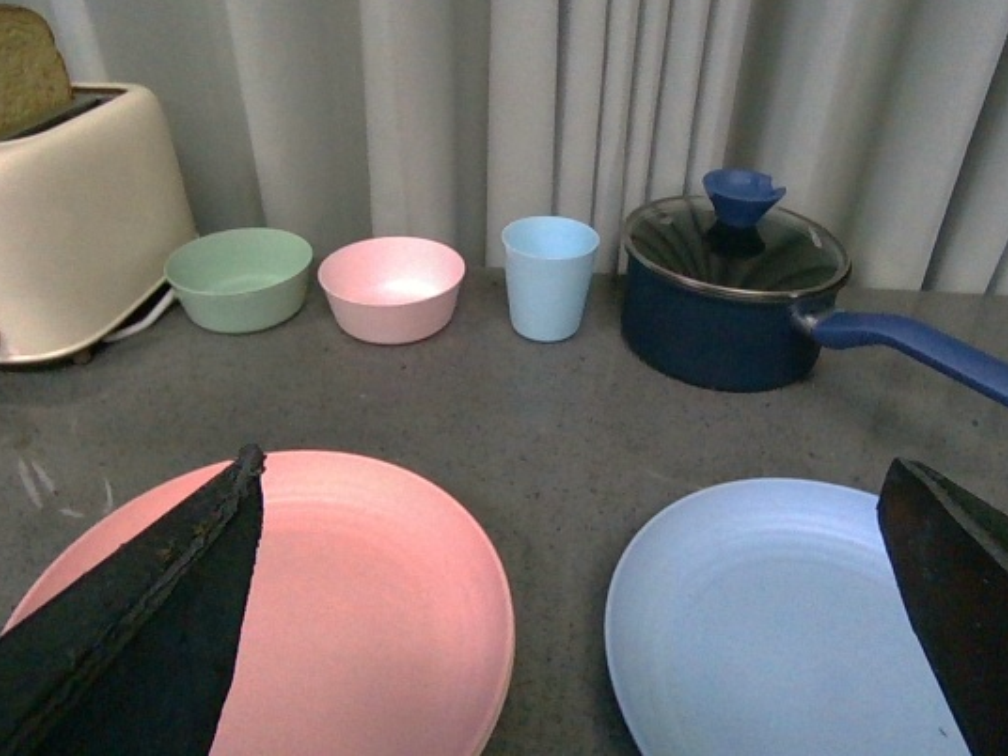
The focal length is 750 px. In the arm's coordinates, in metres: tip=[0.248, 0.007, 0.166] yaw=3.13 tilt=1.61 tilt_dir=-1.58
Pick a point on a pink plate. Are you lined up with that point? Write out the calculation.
Pink plate: pixel (373, 608)
Where the gripper would land if lowered straight down: below the picture
Gap right in the picture: about -0.077 m
Gap up in the picture: about 0.180 m
Picture right, in the arm's axes = (cos(yaw), sin(yaw)) = (cos(3.13), sin(3.13)) = (-1.000, 0.012)
Picture up, in the arm's axes = (-sin(yaw), cos(yaw)) = (-0.012, -1.000)
Move = gap right * picture right + gap up * picture up = -0.077 * (-1.000, 0.012) + 0.180 * (-0.012, -1.000) = (0.075, -0.181) m
Target = tip + move = (0.248, 0.007) + (0.075, -0.181) = (0.323, -0.174) m
Distance to move = sqrt(0.075^2 + (-0.181)^2) = 0.196 m
Lined up (within 0.02 m)? 0.196 >= 0.02, so no
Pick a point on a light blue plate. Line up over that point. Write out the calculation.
Light blue plate: pixel (766, 625)
Where the gripper would land if lowered straight down: below the picture
Gap right in the picture: about 0.118 m
Gap up in the picture: about 0.179 m
Picture right, in the arm's axes = (cos(yaw), sin(yaw)) = (cos(3.13), sin(3.13)) = (-1.000, 0.012)
Picture up, in the arm's axes = (-sin(yaw), cos(yaw)) = (-0.012, -1.000)
Move = gap right * picture right + gap up * picture up = 0.118 * (-1.000, 0.012) + 0.179 * (-0.012, -1.000) = (-0.120, -0.178) m
Target = tip + move = (0.248, 0.007) + (-0.120, -0.178) = (0.128, -0.171) m
Distance to move = sqrt((-0.120)^2 + (-0.178)^2) = 0.215 m
Lined up before moving (within 0.02 m)? 0.215 >= 0.02, so no
